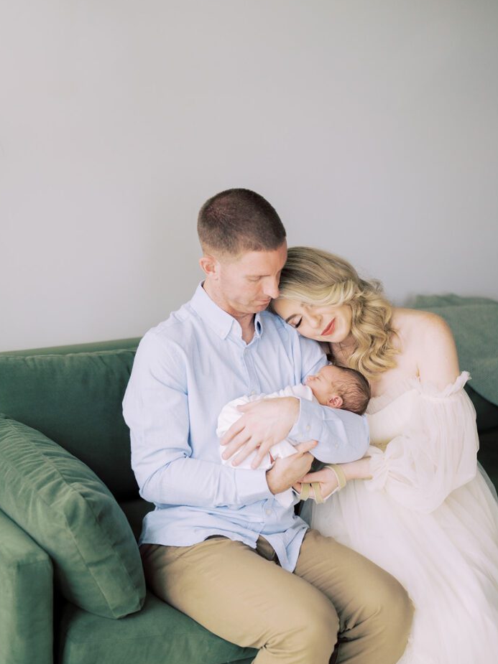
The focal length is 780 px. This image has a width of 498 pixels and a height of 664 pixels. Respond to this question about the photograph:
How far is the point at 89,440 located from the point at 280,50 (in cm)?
169

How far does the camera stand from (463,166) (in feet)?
12.2

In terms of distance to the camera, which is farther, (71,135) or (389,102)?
(389,102)

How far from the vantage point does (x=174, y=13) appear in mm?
2719

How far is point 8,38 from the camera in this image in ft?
7.91

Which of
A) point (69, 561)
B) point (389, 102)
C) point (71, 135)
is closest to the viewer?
point (69, 561)

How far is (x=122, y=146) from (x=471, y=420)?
147cm

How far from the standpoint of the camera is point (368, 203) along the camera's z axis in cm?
339

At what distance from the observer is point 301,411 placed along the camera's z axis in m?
1.90

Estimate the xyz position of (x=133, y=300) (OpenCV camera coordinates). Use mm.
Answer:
(-417, -114, 2818)

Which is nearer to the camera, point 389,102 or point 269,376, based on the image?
point 269,376

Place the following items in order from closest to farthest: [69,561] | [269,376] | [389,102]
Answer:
[69,561] < [269,376] < [389,102]

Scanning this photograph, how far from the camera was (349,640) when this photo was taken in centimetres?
183

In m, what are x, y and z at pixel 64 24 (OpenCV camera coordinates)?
(-0.60, -0.99, 2.51)

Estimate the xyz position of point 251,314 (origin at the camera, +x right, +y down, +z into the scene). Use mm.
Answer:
(8, -49, 2146)

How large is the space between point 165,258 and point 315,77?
98cm

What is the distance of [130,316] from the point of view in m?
2.83

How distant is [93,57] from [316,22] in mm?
988

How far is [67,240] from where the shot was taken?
2635 mm

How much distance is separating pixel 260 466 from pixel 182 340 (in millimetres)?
370

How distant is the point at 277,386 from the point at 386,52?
74.0 inches

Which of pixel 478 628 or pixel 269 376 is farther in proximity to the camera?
pixel 269 376

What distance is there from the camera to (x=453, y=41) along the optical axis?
357cm
